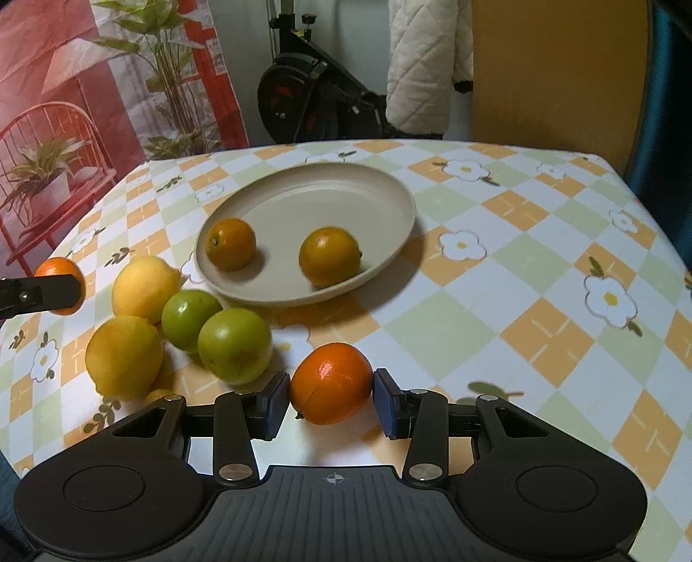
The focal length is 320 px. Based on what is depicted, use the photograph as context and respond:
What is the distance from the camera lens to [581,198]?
27.5 centimetres

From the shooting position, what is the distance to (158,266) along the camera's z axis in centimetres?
23.0

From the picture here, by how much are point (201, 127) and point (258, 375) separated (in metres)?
1.08

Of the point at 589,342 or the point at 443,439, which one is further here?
the point at 589,342

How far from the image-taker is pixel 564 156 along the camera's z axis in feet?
1.14

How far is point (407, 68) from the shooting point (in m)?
0.58

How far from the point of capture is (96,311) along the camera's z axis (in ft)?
0.93

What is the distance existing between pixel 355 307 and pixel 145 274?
0.17 meters

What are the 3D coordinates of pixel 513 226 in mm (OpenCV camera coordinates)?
(167, -70, 259)

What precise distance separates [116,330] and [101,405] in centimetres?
8.1

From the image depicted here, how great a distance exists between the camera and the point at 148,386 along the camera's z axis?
0.20m

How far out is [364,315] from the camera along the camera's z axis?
225mm

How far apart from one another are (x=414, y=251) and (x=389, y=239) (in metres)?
0.02

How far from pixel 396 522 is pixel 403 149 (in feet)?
1.41

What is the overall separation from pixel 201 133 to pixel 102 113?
1.241ft

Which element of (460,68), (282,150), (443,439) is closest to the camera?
(443,439)

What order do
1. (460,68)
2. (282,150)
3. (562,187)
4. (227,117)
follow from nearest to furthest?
1. (562,187)
2. (282,150)
3. (460,68)
4. (227,117)

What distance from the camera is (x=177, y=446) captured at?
0.223ft

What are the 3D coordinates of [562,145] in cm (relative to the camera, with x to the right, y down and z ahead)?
(39.9, -27.1, 40.3)

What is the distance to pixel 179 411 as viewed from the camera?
3.17 inches

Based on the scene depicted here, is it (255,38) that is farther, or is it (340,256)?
(255,38)

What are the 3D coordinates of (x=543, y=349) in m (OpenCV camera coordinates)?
(0.140, 0.031, 0.180)
